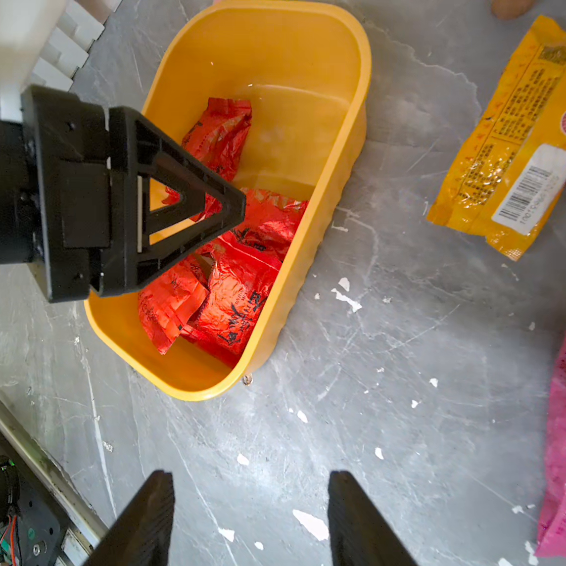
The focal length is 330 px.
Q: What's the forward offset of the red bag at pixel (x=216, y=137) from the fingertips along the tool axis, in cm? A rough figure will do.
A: 22 cm
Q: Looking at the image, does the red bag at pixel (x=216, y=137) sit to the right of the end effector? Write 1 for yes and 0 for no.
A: 0
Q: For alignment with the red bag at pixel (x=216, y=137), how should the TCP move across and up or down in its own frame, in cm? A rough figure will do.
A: 2 cm to the left, 8 cm up
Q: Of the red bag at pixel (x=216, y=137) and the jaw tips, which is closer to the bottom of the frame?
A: the jaw tips
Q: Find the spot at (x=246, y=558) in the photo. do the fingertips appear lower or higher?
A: higher
